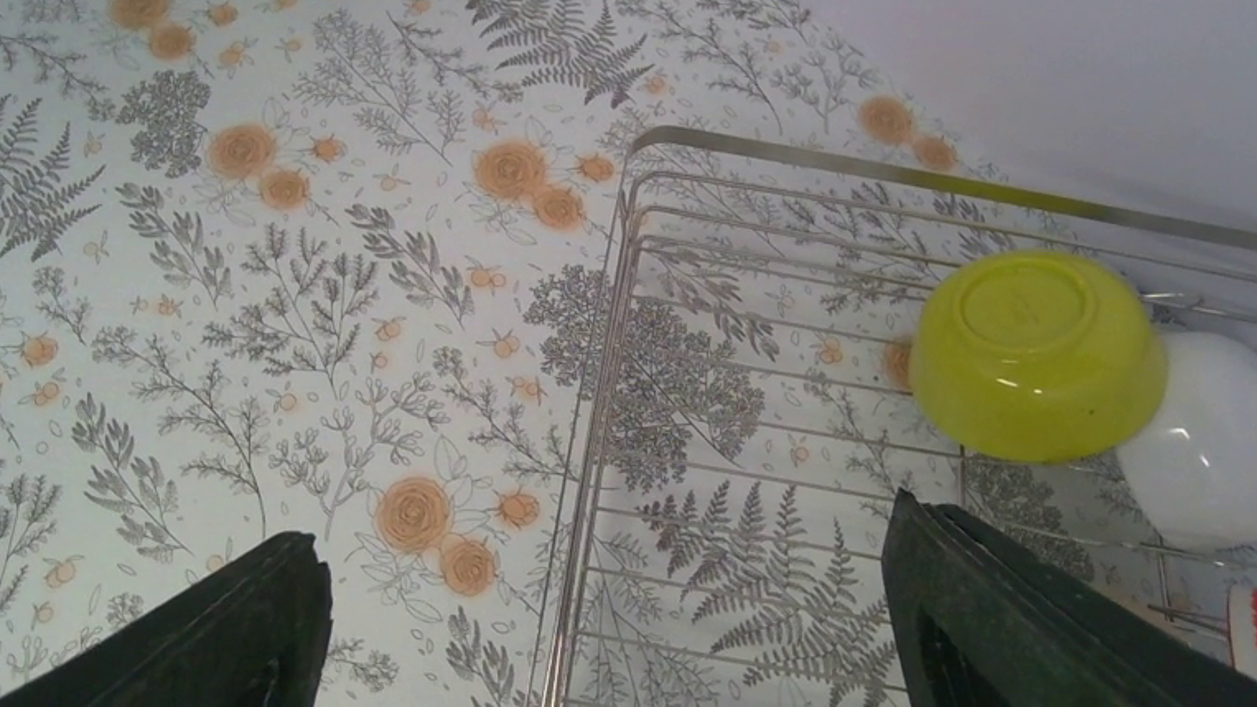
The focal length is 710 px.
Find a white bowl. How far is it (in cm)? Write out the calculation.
Location: (1205, 455)
Opposite edges: (1200, 333), (1200, 549)
Span in the image = 549 - 333 = 216 px
Actual span ≈ 10.3 cm
Depth = focal length × actual span / span in the image = 710 × 10.3 / 216 = 33.9 cm
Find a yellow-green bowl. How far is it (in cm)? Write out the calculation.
Location: (1040, 365)
Opposite edges: (1025, 460), (1055, 252)
Span in the image = √((1055 - 1025)² + (460 - 252)²) = 210 px
Actual span ≈ 10.0 cm
Depth = focal length × actual span / span in the image = 710 × 10.0 / 210 = 33.8 cm
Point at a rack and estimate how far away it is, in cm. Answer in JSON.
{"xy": [758, 439], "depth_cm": 40.6}
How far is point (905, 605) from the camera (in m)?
0.093
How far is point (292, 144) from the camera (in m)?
0.456
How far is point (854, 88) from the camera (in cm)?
50.4
